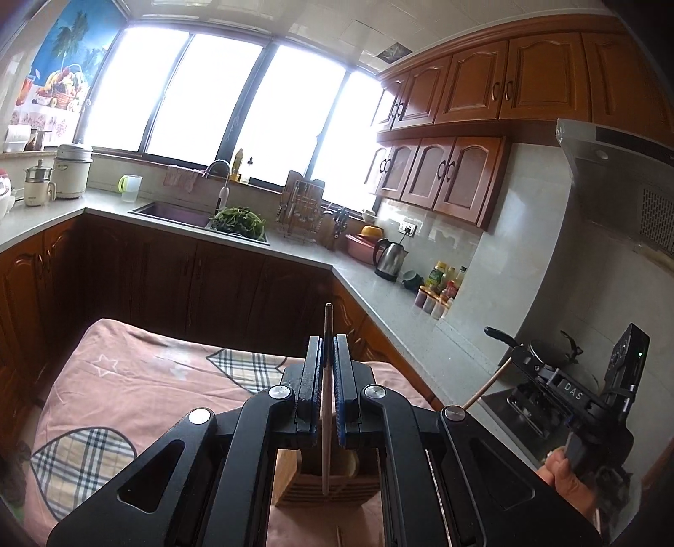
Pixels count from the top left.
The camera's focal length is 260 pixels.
[request] Locate a wooden utensil holder with one point.
[reply] <295, 490>
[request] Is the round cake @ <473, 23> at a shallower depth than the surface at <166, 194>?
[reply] not in this picture
